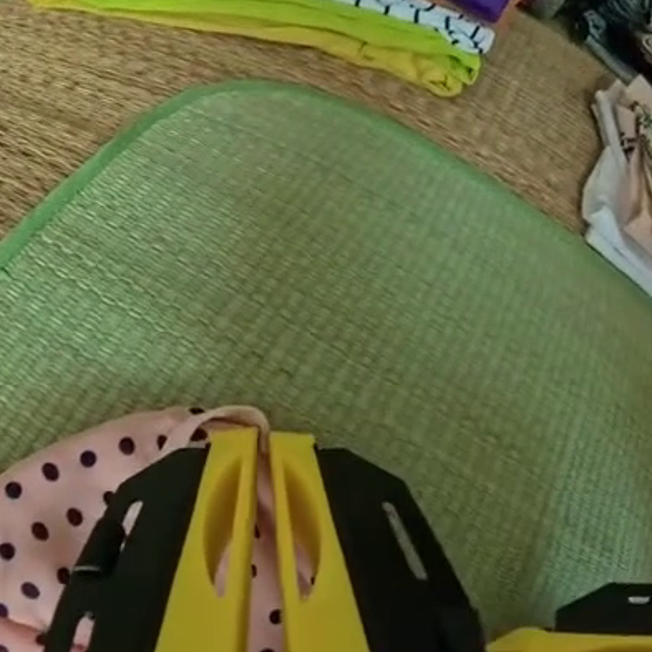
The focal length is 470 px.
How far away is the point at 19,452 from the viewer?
15.5 centimetres

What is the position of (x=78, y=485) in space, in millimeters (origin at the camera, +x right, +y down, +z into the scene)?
(-85, 51, 139)

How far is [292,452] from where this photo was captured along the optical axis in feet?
0.366

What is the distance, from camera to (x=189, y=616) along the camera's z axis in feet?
0.209

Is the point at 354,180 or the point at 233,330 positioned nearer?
the point at 233,330

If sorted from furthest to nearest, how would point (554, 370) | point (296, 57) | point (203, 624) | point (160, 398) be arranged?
point (296, 57), point (554, 370), point (160, 398), point (203, 624)

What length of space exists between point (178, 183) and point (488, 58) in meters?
0.327

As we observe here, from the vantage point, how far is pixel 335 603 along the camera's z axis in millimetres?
70

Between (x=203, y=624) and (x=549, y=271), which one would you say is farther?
(x=549, y=271)

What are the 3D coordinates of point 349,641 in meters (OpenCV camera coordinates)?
(0.005, 0.049, 0.063)

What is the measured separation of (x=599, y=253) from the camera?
0.296 m

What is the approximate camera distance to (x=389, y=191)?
0.890 ft

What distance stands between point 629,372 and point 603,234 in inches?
3.76

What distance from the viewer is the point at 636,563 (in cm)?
19.9

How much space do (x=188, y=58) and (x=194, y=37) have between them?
0.109 feet

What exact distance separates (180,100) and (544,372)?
260 mm

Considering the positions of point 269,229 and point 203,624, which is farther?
point 269,229

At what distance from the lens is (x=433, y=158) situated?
0.298m

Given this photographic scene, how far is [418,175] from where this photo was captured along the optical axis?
28.5cm

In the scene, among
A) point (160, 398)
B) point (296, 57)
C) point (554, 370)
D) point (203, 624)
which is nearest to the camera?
point (203, 624)

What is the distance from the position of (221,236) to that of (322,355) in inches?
3.04

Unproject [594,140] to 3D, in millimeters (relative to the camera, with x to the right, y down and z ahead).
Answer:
(239, -177, 382)

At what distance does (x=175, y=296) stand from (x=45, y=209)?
8.7 cm
